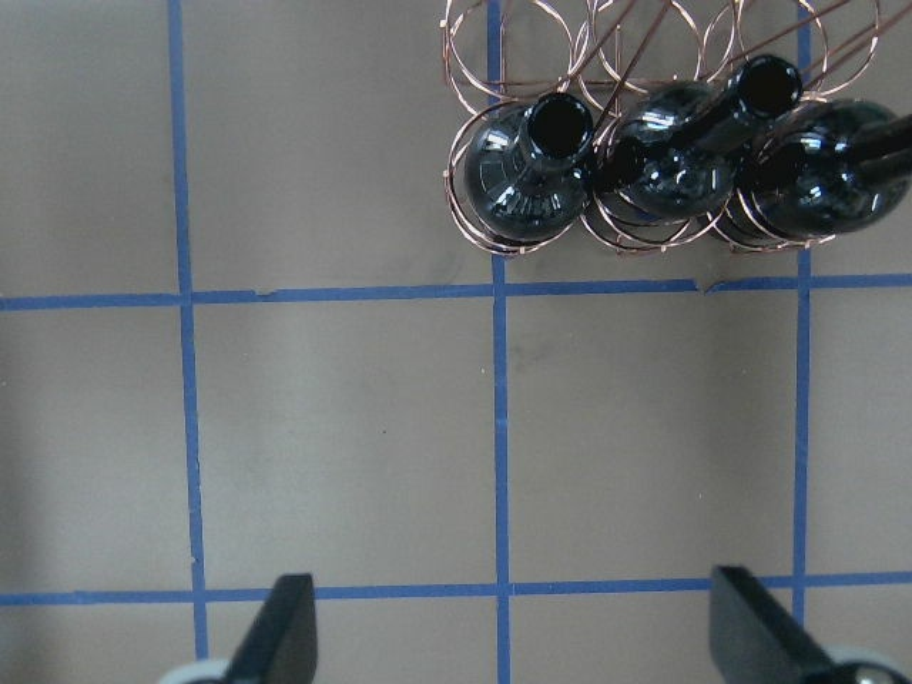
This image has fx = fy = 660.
Does the TCP fall short of the basket near [483, 43] after 20 cm along its heading? (yes/no)

Yes

To aim straight at the basket near [483, 43], how far up or down in the gripper frame should the gripper travel (cm)? Count down as positive.

-25.3

